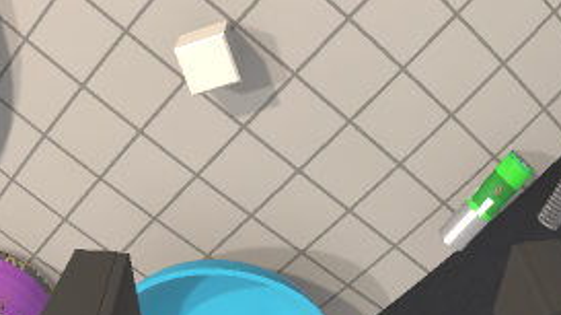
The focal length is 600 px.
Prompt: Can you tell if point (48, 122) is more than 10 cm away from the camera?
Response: Yep.

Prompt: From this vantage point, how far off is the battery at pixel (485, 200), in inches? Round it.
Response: About 10 in.

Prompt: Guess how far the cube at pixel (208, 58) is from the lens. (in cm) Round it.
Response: Roughly 21 cm.

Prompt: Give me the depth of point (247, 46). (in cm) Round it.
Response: It's 23 cm away.

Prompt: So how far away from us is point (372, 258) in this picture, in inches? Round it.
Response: Its depth is about 11 in.

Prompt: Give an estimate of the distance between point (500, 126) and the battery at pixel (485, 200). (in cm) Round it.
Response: Approximately 3 cm.

